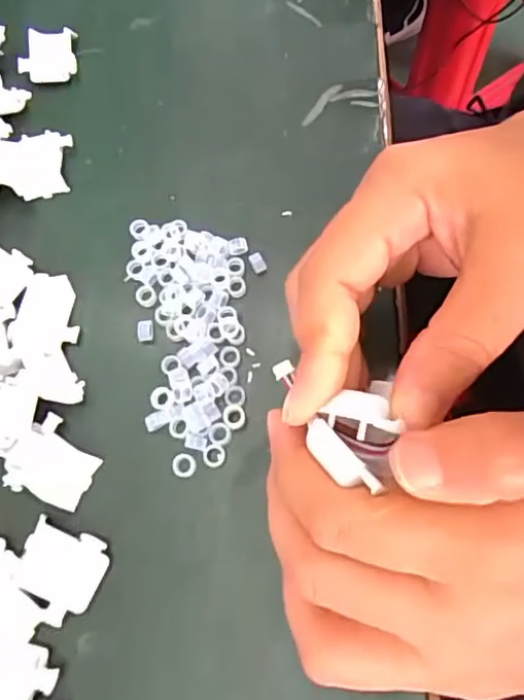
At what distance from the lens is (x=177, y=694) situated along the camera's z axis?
0.259 meters

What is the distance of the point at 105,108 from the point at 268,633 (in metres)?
0.248

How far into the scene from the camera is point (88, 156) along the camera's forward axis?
30.3 cm

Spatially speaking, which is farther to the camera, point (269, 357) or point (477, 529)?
point (269, 357)

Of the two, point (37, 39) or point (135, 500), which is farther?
point (37, 39)

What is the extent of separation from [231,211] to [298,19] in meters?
0.124

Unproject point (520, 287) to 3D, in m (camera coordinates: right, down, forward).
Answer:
(0.076, -0.020, 0.180)

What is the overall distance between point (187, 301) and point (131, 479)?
0.075 meters

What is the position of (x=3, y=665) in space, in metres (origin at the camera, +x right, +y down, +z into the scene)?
(-0.091, 0.105, 0.256)

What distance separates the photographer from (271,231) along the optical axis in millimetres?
289

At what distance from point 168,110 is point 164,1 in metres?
0.074

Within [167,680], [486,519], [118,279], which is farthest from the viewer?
[118,279]

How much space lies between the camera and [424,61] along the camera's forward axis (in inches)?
31.37

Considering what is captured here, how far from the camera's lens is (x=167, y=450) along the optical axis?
271 millimetres

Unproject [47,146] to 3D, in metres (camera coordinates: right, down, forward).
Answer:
(-0.107, -0.103, 0.297)

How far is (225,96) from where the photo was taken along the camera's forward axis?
0.308m

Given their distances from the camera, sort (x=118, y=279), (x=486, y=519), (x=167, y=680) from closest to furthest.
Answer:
(x=486, y=519), (x=167, y=680), (x=118, y=279)

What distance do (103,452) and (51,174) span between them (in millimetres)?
133

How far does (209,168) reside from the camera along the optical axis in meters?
0.300

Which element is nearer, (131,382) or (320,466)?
(320,466)

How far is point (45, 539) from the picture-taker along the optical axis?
26.0cm

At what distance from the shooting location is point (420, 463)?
0.175 metres

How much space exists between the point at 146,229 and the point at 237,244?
4.4cm
